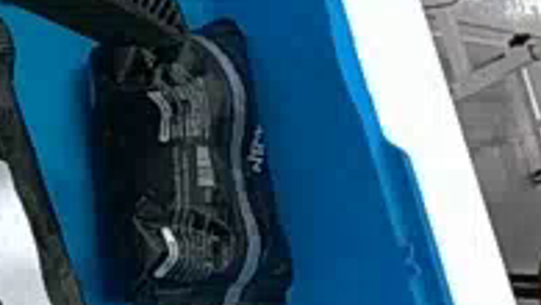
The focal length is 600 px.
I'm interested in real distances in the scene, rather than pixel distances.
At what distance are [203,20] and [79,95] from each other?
0.271 ft

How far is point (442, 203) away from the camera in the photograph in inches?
15.83

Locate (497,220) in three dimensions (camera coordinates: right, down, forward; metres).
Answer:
(0.738, 0.220, 1.863)

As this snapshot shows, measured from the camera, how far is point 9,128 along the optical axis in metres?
0.21

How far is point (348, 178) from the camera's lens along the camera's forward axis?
26.6 centimetres

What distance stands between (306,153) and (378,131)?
0.04 m

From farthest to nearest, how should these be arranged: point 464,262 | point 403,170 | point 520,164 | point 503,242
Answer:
point 520,164, point 503,242, point 464,262, point 403,170

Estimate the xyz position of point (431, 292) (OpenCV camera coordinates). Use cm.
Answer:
(6.8, 6.0, 24.7)

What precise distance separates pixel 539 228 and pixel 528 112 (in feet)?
1.46

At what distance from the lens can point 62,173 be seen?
0.25 metres

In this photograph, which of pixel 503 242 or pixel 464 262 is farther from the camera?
pixel 503 242

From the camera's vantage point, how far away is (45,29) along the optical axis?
0.26m

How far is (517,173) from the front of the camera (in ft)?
6.71

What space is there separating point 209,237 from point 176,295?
0.97 inches

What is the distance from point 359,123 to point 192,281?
0.10 m

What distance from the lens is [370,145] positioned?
258 mm

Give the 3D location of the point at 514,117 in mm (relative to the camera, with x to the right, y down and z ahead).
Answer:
(919, -136, 2167)

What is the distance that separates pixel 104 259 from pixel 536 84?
2.42 metres

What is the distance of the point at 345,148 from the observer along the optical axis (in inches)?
10.49

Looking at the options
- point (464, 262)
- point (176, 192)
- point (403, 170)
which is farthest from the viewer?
point (464, 262)

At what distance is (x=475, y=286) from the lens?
39.5 centimetres

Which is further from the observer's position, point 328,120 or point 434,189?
point 434,189

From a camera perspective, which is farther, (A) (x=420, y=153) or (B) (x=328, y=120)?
(A) (x=420, y=153)
